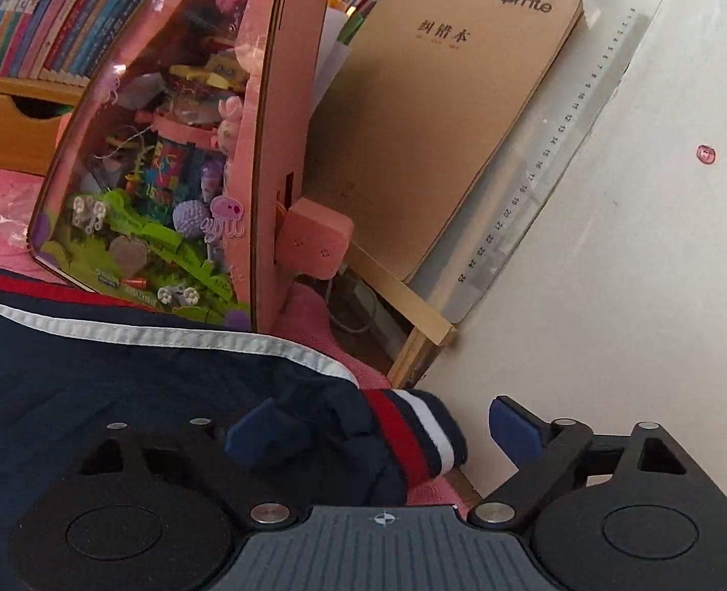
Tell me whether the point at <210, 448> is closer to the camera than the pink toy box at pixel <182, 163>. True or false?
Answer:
true
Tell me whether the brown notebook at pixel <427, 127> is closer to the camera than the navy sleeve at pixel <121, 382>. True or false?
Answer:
false
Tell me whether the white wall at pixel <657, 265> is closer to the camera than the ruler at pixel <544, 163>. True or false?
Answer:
true
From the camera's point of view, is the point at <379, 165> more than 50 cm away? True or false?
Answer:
false
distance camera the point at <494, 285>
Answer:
About 23.2 cm from the camera.
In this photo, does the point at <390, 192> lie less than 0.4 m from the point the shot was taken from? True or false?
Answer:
true
